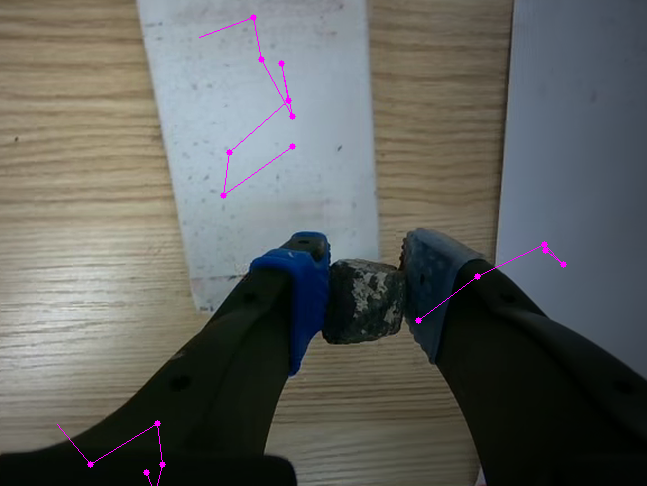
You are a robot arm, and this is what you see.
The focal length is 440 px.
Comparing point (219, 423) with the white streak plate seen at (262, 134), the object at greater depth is the white streak plate seen at (262, 134).
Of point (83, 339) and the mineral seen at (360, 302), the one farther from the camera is point (83, 339).
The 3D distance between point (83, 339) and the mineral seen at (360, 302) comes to 107 millimeters.
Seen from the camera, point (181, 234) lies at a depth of 134 millimeters.
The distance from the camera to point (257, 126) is 124 millimeters.
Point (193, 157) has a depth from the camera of 127 millimeters.
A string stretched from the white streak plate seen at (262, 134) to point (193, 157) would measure 21 millimeters.
